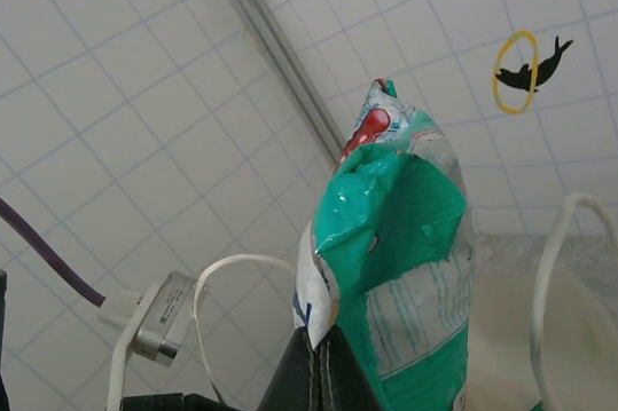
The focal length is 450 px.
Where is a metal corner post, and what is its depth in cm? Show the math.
Position in the image: (271, 37)
Opposite edges: (252, 38), (277, 22)
Apparent size = sqrt((277 - 252)^2 + (38 - 22)^2) = 30 px
True size ≈ 4.7 cm
Distance from the camera = focal length * true size / apparent size = 450 * 4.7 / 30 = 70.5 cm
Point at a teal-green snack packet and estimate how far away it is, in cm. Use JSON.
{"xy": [403, 244], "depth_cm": 10.8}
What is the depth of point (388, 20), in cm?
58.9
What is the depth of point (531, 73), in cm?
52.2
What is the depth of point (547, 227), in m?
0.64
